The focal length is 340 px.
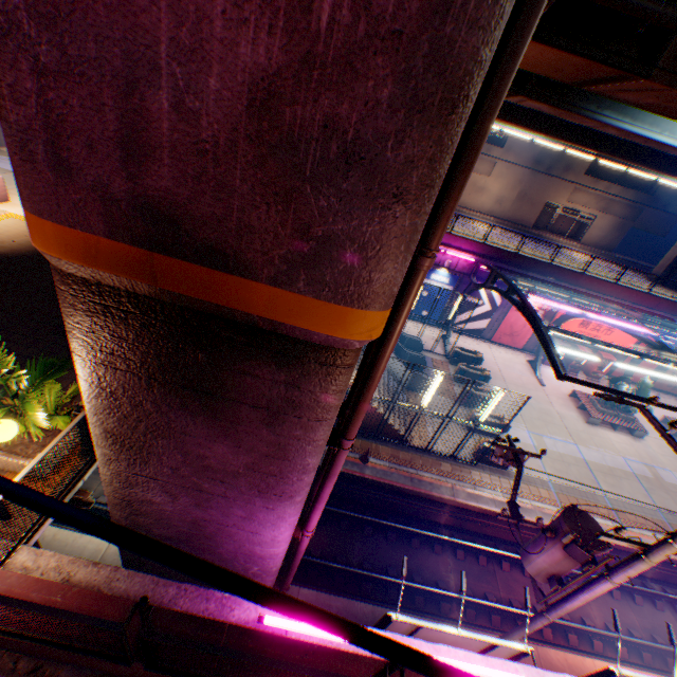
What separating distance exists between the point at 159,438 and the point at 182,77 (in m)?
3.78

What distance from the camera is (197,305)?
3.05 m

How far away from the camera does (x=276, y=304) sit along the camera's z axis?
9.54 ft

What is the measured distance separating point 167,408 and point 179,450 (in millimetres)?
736

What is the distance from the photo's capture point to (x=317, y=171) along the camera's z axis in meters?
2.30

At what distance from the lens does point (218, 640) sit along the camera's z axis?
4027 millimetres

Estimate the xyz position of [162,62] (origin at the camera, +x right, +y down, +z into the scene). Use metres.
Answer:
(-1.08, -1.68, 2.07)

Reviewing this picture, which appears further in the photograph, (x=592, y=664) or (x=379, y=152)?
(x=592, y=664)

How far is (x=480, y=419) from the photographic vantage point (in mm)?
14836

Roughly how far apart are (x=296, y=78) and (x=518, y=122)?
22280 mm

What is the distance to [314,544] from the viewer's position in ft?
42.8

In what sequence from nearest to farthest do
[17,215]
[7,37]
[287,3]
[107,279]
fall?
1. [287,3]
2. [7,37]
3. [107,279]
4. [17,215]

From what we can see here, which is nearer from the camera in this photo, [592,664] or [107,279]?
[107,279]

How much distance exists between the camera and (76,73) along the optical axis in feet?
7.05

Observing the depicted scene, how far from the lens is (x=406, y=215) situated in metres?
2.46

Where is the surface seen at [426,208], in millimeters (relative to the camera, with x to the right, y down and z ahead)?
(654, -959, 2506)

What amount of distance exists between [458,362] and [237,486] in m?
21.0

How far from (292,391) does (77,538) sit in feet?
37.6

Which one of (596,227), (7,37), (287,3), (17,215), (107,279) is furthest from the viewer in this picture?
(596,227)

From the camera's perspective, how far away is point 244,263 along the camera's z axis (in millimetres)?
2736

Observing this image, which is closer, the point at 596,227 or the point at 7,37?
the point at 7,37

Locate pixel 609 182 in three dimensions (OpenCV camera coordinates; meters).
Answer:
(31.14, -17.90, 38.84)

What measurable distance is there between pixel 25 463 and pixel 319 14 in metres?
7.17
